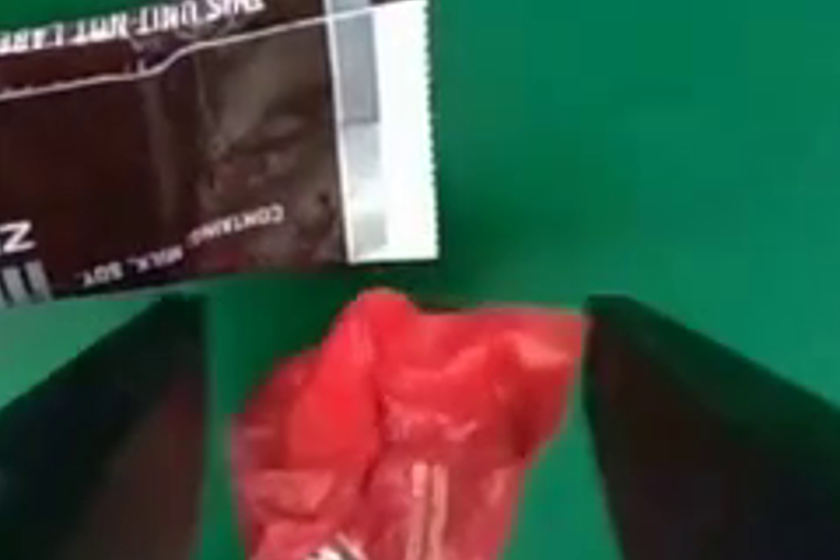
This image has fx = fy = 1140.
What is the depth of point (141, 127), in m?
0.096
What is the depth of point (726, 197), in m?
0.116
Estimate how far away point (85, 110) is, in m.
0.094
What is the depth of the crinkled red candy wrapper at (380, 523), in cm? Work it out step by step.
Actual span ≈ 2.5 cm
Edges: (241, 496), (502, 548)
Span in the image = √((502 − 241)² + (548 − 496)²) = 266 px
Distance from the camera = focal length × actual span / span in the image = 1140 × 2.5 / 266 = 10.7 cm
